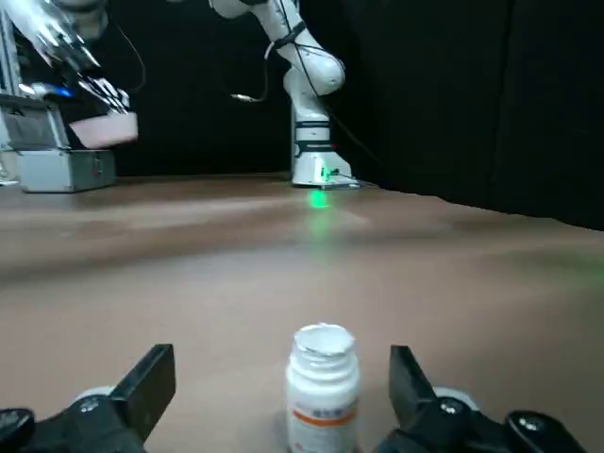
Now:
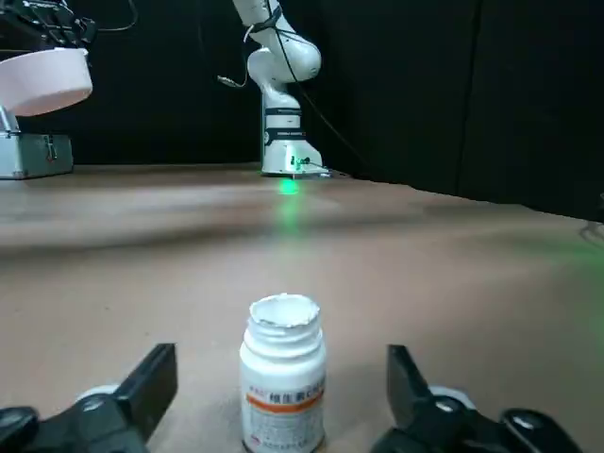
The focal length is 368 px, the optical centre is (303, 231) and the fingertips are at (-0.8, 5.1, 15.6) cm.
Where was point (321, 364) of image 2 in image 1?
[355, 387]
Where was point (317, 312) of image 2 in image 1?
[352, 342]
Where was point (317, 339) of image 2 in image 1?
[352, 365]
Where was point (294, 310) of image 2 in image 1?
[333, 340]
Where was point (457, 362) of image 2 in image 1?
[476, 380]
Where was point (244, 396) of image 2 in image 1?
[291, 410]
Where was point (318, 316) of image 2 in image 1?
[353, 346]
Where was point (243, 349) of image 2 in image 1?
[290, 370]
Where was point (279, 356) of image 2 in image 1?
[320, 379]
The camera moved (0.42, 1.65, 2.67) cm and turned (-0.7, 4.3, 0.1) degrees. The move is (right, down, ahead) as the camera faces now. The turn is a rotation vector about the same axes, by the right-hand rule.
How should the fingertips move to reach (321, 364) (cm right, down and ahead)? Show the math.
In image 1: (355, 387)
Lens distortion: small
With the camera's turn undone = (355, 387) rotated by (0.7, -4.3, -0.1) degrees = (327, 380)
Shift in y = 380 - 364 = 16 px
Pixels from centre = 380 - 231 = 149 px
Depth = (focal length · move down - pixels from centre · move ahead) / shift = (368 · 1.65 - 149 · 2.67) / 16 = (607.2 - 397.83) / 16 = 209.37 / 16 = 13.1 cm
Right of the camera = (x - centre x) · depth / focal length = (321 - 303) · 13.1 / 368 = 0.6 cm
Down from the camera = (y - centre y) · depth / focal length = (364 - 231) · 13.1 / 368 = 4.7 cm
From the fingertips = (right, down, depth) - fingertips = (0.6, 4.7, 13.1) - (-0.8, 5.1, 15.6) = (1.4, -0.4, -2.5) cm
Between the fingers? yes
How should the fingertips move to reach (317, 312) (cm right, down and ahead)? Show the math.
In image 1: (352, 342)
Lens distortion: small
With the camera's turn undone = (352, 342) rotated by (0.7, -4.3, -0.1) degrees = (324, 336)
Shift in y = 336 - 312 = 24 px
Pixels from centre = 336 - 231 = 105 px
Depth = (focal length · move down - pixels from centre · move ahead) / shift = (368 · 1.65 - 105 · 2.67) / 24 = (607.2 - 280.35) / 24 = 326.85 / 24 = 13.6 cm
Right of the camera = (x - centre x) · depth / focal length = (317 - 303) · 13.6 / 368 = 0.5 cm
Down from the camera = (y - centre y) · depth / focal length = (312 - 231) · 13.6 / 368 = 3.0 cm
From the fingertips = (right, down, depth) - fingertips = (0.5, 3.0, 13.6) - (-0.8, 5.1, 15.6) = (1.3, -2.1, -2.0) cm
Between the fingers? no
